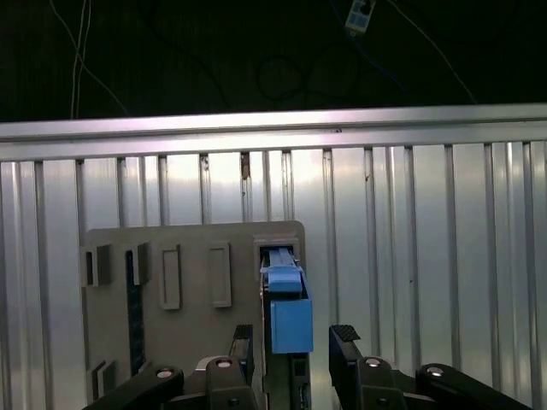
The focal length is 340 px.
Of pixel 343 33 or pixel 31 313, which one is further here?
pixel 343 33

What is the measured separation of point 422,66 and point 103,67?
109.4cm

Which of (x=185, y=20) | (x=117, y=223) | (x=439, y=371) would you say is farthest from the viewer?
(x=185, y=20)

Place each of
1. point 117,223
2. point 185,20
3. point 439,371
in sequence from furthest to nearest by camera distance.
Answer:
point 185,20 → point 117,223 → point 439,371

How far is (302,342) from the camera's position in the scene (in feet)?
0.554

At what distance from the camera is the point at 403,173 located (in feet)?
1.088

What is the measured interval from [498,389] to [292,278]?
0.309 meters

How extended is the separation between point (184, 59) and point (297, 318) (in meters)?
1.170

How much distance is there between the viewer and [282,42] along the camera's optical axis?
1.146 metres

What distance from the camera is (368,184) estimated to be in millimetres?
335

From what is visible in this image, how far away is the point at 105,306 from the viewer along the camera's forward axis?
1.042ft

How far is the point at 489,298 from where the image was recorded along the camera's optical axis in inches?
13.14

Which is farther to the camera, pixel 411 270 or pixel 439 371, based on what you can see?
pixel 411 270

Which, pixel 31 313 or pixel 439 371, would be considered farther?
pixel 31 313

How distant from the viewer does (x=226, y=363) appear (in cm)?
11.3

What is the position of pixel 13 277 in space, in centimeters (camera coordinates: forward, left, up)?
(32.4, 24.9, -6.6)

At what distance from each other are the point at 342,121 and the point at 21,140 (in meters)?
0.310

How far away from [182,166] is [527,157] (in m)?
0.342

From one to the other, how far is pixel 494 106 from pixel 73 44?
129.9 centimetres

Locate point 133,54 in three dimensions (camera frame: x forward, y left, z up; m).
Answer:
(1.148, 0.470, 0.528)

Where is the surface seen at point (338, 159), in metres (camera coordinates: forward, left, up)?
(0.330, -0.065, 0.048)

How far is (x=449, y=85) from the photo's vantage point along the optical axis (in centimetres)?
116.5

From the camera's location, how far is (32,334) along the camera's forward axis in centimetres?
32.4
